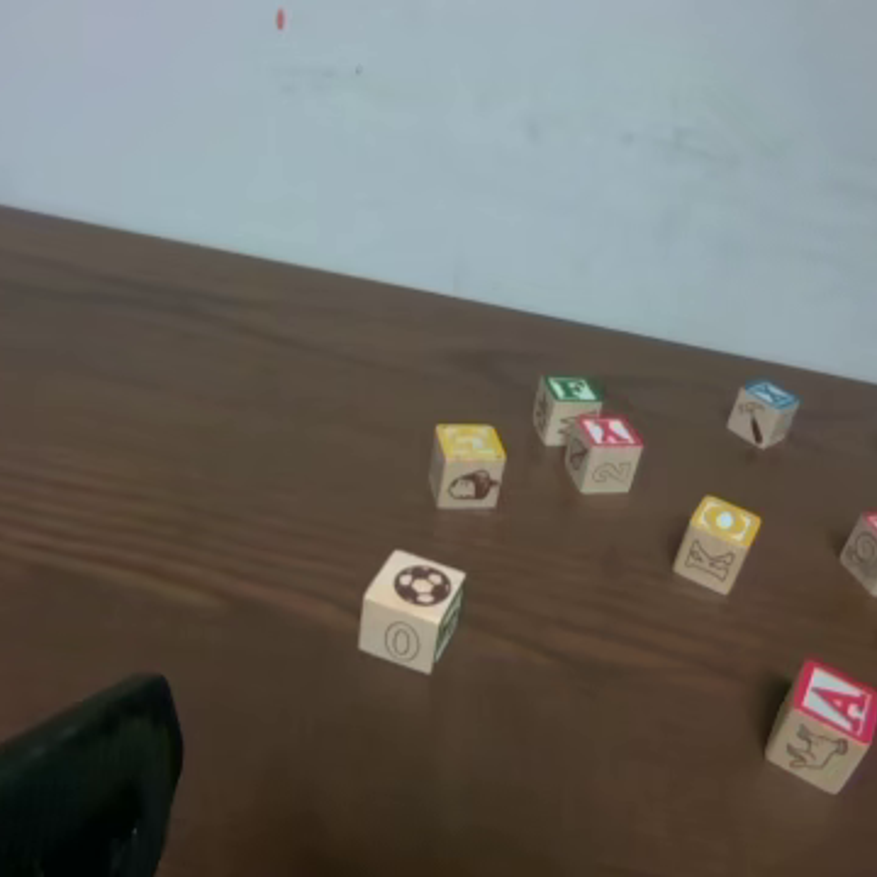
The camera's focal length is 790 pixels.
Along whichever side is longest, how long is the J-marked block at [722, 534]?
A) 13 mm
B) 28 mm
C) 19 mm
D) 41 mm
D
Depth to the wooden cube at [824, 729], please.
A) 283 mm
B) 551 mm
A
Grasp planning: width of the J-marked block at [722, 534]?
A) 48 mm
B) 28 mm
B
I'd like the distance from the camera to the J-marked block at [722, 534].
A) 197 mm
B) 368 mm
B
